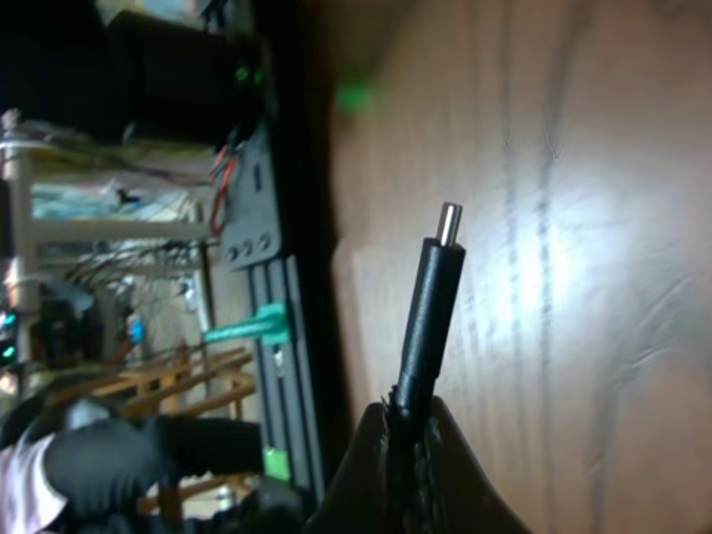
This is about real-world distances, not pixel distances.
**Question:** Next, the distance between pixel [551, 30] and pixel [83, 484].
**Answer:** 98.3 centimeters

**Question:** What is the distance between the camera and pixel [592, 287]?
**Answer:** 15.3 centimeters

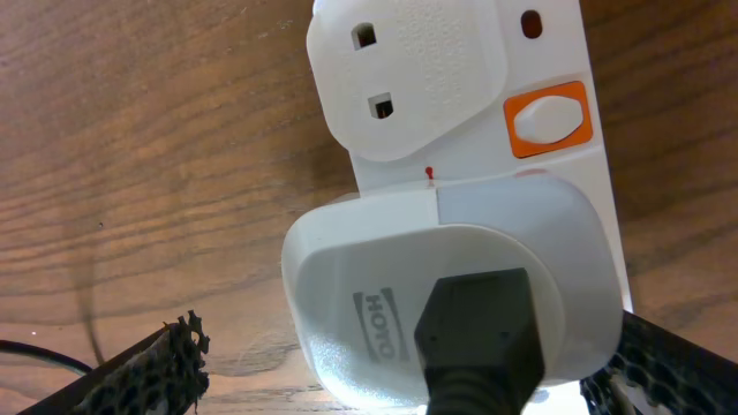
**Question:** Next, the distance between pixel [354, 361] and pixel [104, 68].
**Answer:** 15.5 centimeters

**Question:** What is the distance between the camera and pixel [539, 351]?
**Answer:** 4.7 centimeters

